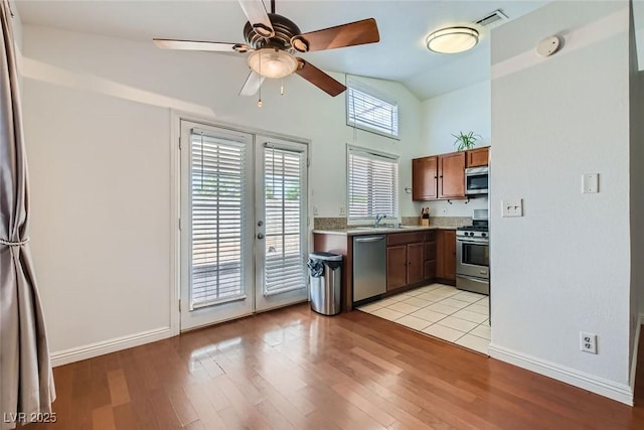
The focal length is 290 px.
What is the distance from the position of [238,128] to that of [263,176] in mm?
580

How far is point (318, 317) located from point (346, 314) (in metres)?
0.34

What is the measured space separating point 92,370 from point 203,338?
0.83 m

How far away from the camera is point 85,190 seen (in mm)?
2373

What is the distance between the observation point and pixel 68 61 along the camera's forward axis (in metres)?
2.32

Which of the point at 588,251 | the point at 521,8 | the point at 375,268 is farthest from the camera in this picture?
the point at 375,268

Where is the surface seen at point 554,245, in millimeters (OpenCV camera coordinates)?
(1670, 216, 2102)

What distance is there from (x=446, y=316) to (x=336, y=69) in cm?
345

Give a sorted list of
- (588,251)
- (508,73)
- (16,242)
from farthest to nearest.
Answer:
(508,73), (588,251), (16,242)

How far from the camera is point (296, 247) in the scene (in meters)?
3.70

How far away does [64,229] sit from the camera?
230 centimetres

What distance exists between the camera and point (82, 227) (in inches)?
93.2

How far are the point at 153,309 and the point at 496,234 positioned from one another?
3088mm

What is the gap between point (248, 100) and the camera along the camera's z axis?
10.7ft

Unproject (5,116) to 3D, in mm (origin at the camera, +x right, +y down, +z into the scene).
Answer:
(-1619, -505, 1500)

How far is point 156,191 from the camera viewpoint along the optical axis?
2.71m

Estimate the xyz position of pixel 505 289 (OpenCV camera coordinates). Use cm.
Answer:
(147, 60, 235)

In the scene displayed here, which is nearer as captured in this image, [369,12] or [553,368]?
[553,368]

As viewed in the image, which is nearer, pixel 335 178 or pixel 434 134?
pixel 335 178

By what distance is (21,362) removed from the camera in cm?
149

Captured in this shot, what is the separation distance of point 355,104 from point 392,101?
0.97m

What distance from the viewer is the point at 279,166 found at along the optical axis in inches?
138

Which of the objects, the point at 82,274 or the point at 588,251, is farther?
the point at 82,274
